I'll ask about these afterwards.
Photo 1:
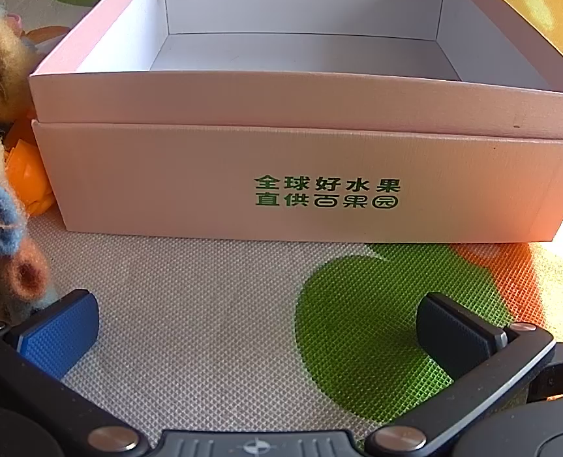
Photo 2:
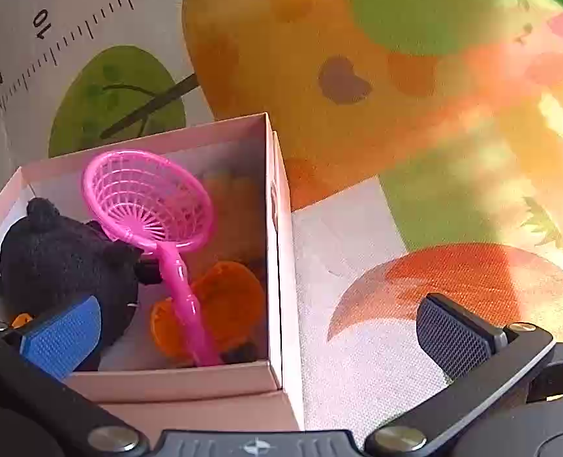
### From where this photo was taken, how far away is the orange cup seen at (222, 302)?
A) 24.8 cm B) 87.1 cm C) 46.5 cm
A) 24.8 cm

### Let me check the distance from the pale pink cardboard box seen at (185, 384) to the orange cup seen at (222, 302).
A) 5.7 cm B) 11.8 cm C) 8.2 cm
C) 8.2 cm

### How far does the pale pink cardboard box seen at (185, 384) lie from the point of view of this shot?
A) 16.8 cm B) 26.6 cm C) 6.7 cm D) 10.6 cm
A) 16.8 cm

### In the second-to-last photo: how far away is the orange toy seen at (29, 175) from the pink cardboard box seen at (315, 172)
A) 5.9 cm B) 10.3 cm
B) 10.3 cm

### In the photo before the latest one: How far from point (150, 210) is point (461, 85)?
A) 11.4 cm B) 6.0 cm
A) 11.4 cm

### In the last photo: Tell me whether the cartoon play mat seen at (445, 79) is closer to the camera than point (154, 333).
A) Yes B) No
B) No

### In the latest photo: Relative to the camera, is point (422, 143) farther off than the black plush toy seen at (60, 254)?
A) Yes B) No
A) Yes

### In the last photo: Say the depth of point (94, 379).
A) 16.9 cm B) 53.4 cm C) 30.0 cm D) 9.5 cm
A) 16.9 cm

